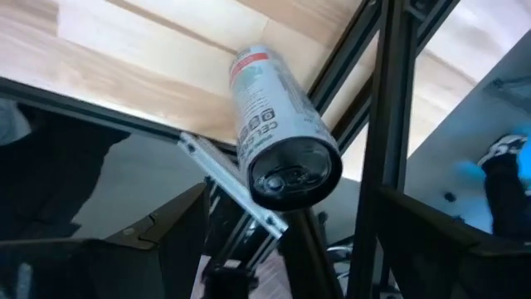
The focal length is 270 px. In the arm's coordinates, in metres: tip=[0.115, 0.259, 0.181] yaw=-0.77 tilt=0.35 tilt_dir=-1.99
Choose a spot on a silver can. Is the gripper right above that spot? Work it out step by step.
Silver can: pixel (278, 134)
Going straight down, the gripper lands at: (284, 154)
Offset right in the picture ≈ -0.003 m
Offset up in the picture ≈ 0.009 m
Picture right, in the arm's axes = (cos(yaw), sin(yaw)) = (cos(-0.77), sin(-0.77)) = (0.718, -0.696)
Picture up, in the arm's axes = (-sin(yaw), cos(yaw)) = (0.696, 0.718)
Move = offset right * picture right + offset up * picture up = -0.003 * (0.718, -0.696) + 0.009 * (0.696, 0.718) = (0.004, 0.009) m
New position = tip + move = (0.115, 0.259) + (0.004, 0.009) = (0.119, 0.268) m
Distance to move = sqrt(0.004^2 + 0.009^2) = 0.010 m
Lined up (within 0.02 m)? 0.010 < 0.02, so yes
